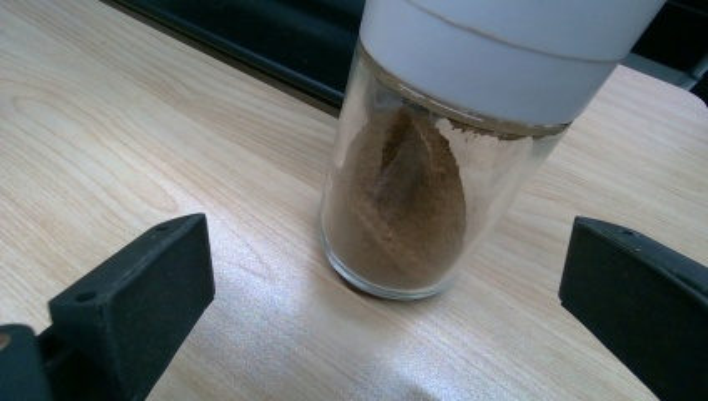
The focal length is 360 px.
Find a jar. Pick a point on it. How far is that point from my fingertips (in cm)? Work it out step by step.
Where the fingertips would meet: pixel (381, 228), depth ≈ 11.2 cm
Jar: pixel (453, 124), depth ≈ 7.8 cm
Forward = object depth − fingertip depth = 7.8 − 11.2 = -3.4 cm
Right of the fingertips ≈ 1.3 cm
Down from the fingertips ≈ -2.5 cm
Total distance = √(forward² + right² + down²) = √((-3.4)² + 1.3² + (-2.5)²) = 4.4 cm
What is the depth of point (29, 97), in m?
0.171
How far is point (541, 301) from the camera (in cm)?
15.1
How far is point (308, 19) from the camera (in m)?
0.279
